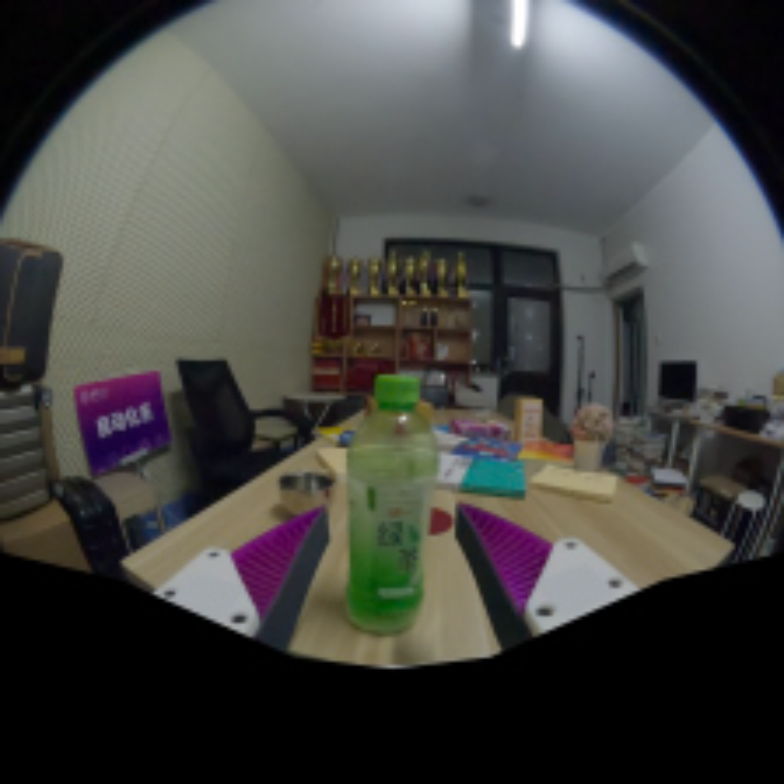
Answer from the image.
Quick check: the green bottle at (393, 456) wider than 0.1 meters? No.
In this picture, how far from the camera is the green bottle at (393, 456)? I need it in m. The depth is 0.180 meters.
